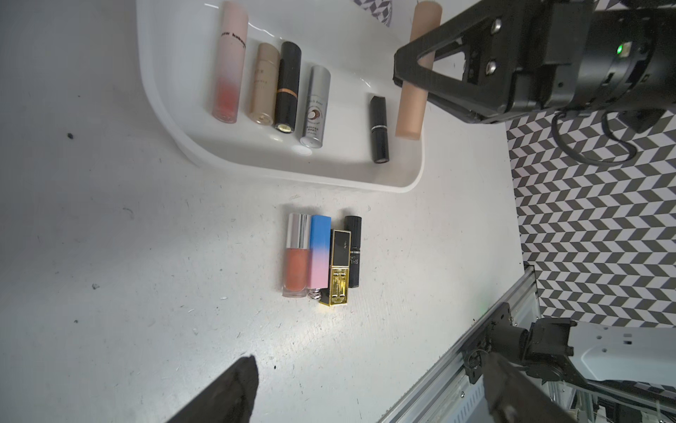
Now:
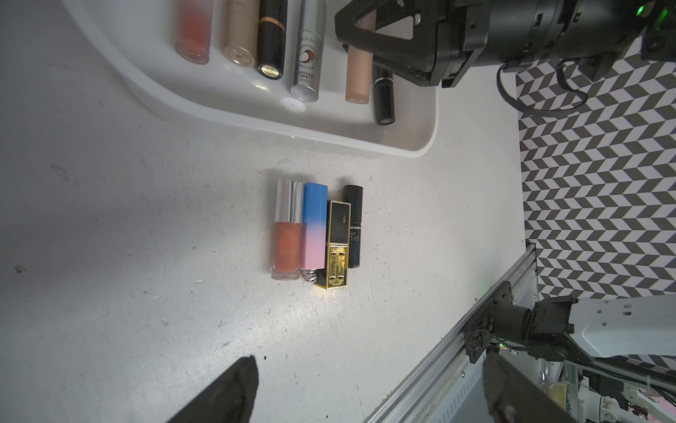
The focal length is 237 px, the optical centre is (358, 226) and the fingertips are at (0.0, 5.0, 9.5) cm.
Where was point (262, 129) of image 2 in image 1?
[278, 176]
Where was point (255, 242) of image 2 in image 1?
[269, 265]
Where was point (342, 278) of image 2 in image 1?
[343, 296]
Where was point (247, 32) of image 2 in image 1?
[268, 101]
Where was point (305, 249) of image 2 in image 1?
[311, 271]
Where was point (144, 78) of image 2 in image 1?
[192, 144]
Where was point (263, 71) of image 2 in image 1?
[279, 128]
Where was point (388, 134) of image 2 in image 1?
[383, 171]
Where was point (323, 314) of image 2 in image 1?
[327, 329]
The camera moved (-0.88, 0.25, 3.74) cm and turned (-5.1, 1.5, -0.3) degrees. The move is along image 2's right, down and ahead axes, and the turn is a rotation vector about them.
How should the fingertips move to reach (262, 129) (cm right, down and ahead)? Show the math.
Same point in image 1: (278, 176)
Lens distortion: small, but non-square pixels can throw off triangulation
Depth ≈ 13.8 cm
Right of the camera ≈ -5.6 cm
Down from the camera ≈ -5.4 cm
From the fingertips = (right, down, depth) − fingertips = (-5.6, -5.4, 13.8) − (0.0, 5.0, 9.5) = (-5.6, -10.4, 4.3) cm
Would closing now pinch that exact spot? no
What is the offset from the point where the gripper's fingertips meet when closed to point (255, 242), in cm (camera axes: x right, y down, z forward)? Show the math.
Same point in image 1: (269, 265)
Lens distortion: small
Corrected for the turn = (269, 265) rotated by (5.1, -1.5, 0.3) degrees = (263, 243)
Parallax in x = 263 − 255 = 8 px, too small to triangulate
Depth ≈ 19.9 cm
Right of the camera ≈ -8.7 cm
Down from the camera ≈ 1.2 cm
From the fingertips = (right, down, depth) − fingertips = (-8.7, 1.2, 19.9) − (0.0, 5.0, 9.5) = (-8.7, -3.8, 10.4) cm
Would closing now pinch that exact spot? no
